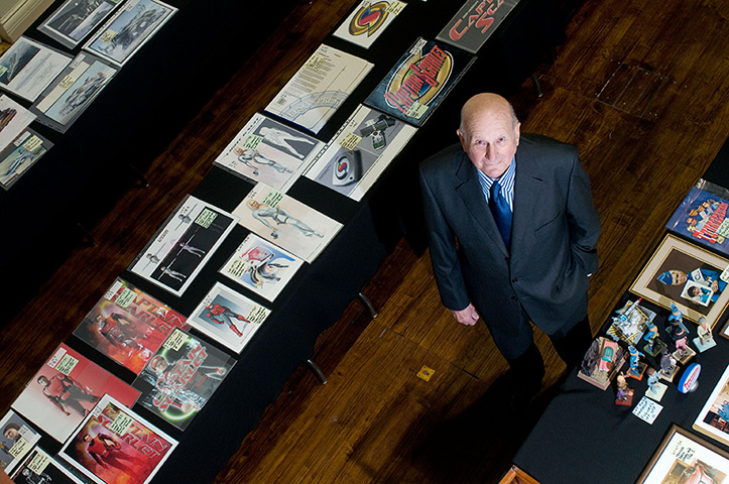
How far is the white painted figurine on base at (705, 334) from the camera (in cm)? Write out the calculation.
Edges: (699, 318), (710, 348)
Physical size ≈ 12.6 cm
Size in pixels = √((710 − 699)² + (348 − 318)²) = 32 px
Focal length ≈ 740 px
Depth = focal length × physical size ÷ size in pixels = 740 × 12.6 ÷ 32 = 291.4 cm
